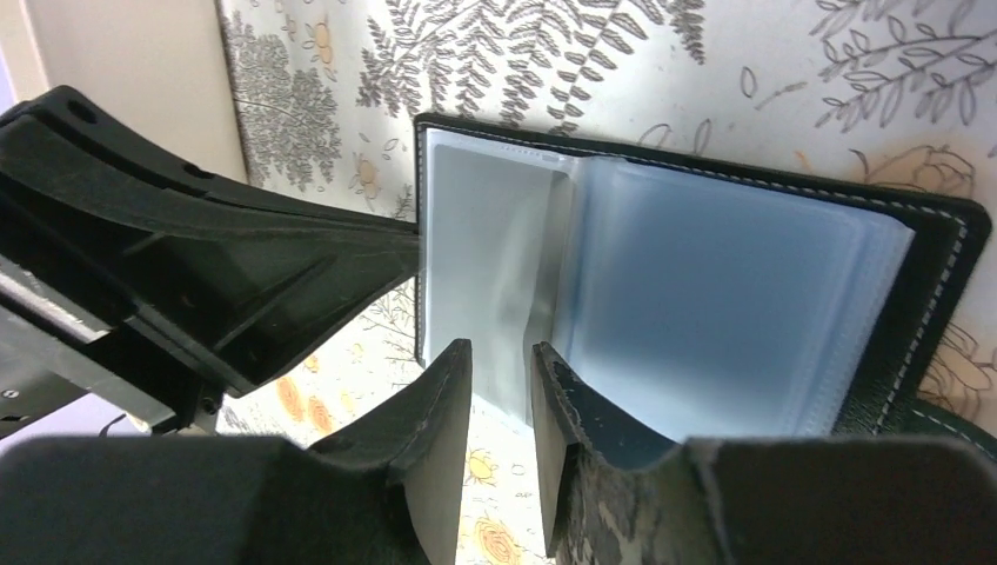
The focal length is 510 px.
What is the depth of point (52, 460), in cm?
3.3
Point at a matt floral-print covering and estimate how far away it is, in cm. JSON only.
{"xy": [840, 88], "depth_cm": 10.2}
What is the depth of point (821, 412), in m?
0.115
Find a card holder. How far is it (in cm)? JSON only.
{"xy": [888, 259], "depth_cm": 10.0}
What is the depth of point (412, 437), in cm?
7.7
